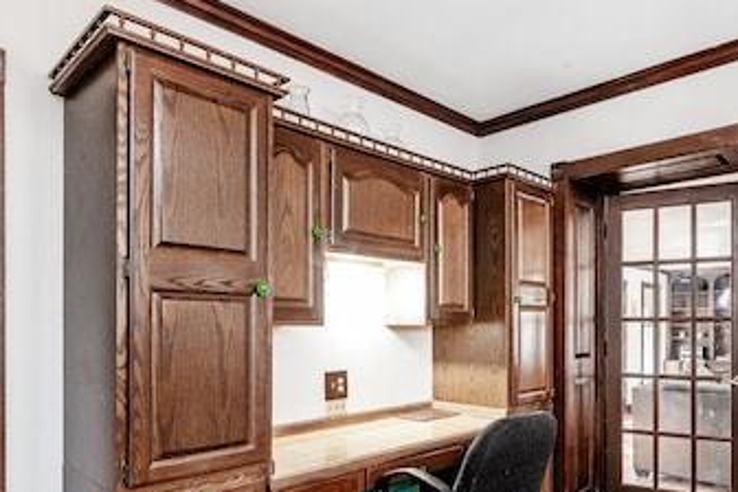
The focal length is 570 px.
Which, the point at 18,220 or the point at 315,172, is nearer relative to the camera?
the point at 18,220

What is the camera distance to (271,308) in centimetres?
204

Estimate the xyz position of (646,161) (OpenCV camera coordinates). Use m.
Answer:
(1.52, -0.45, 3.01)

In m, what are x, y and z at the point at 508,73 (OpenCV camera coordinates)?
(0.78, -0.92, 3.20)

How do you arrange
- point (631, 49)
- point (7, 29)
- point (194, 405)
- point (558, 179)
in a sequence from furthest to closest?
1. point (558, 179)
2. point (631, 49)
3. point (7, 29)
4. point (194, 405)

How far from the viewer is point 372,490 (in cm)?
226

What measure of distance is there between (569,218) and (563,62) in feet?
2.79

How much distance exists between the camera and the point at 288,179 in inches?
94.4

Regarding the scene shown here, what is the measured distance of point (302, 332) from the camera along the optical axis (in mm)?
2781

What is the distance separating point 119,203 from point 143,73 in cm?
39

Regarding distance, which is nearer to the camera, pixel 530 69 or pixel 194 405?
pixel 194 405

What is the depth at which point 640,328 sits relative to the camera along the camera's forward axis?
10.8 ft

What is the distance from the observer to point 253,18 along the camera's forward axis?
9.05ft

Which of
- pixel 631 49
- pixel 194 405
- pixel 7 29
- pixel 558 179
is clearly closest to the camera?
pixel 194 405

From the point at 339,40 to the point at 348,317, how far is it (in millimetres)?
1349

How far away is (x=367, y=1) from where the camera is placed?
102 inches

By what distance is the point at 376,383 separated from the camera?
10.1 ft

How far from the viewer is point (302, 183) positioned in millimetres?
2445

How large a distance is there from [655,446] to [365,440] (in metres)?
1.89

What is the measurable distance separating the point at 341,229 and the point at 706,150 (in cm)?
187

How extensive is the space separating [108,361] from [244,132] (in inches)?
33.4

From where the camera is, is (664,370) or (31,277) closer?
(31,277)

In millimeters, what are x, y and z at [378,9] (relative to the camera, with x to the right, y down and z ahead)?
(68, -998, 2649)
